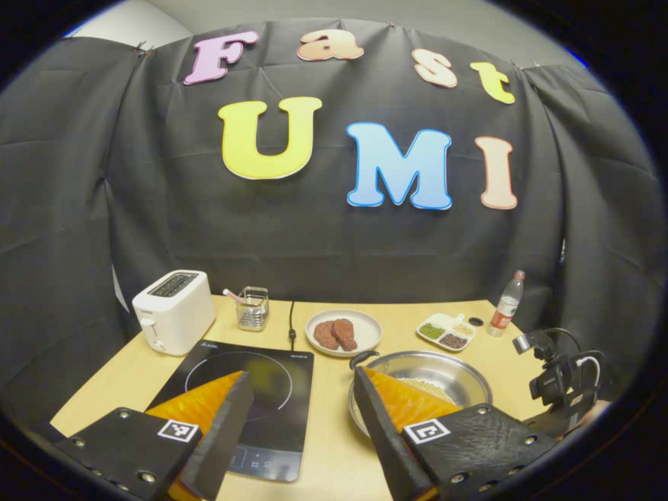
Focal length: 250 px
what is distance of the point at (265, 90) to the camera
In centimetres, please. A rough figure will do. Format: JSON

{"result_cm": 66}

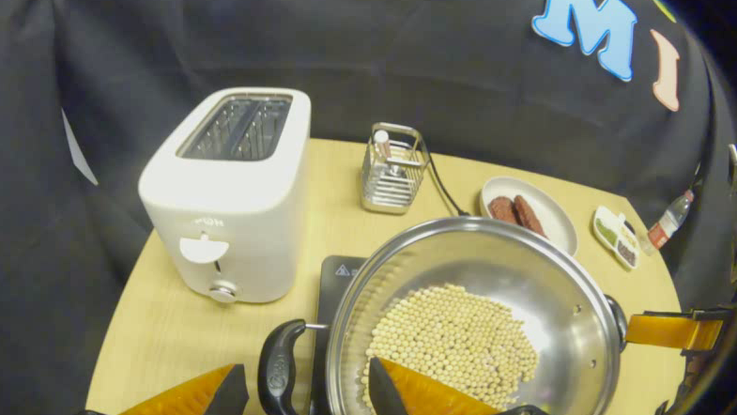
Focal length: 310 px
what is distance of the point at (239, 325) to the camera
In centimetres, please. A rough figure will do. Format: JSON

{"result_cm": 27}

